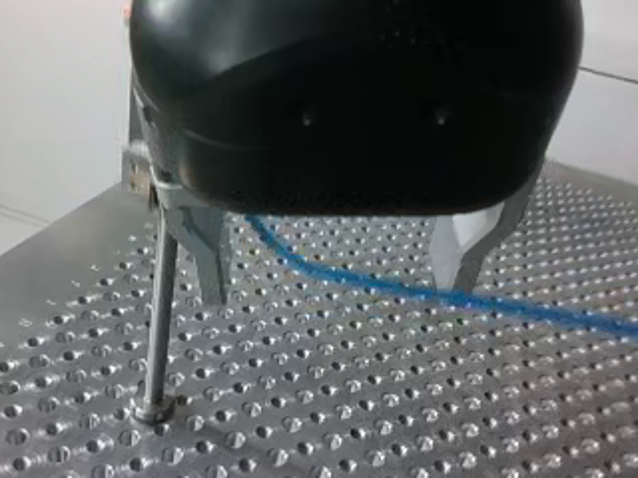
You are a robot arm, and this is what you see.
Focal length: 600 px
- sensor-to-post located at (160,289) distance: 23.6 centimeters
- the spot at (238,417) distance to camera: 27.7 centimeters
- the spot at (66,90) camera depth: 138.2 centimeters
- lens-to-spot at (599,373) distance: 36.5 centimeters
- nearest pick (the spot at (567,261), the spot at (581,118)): the spot at (567,261)
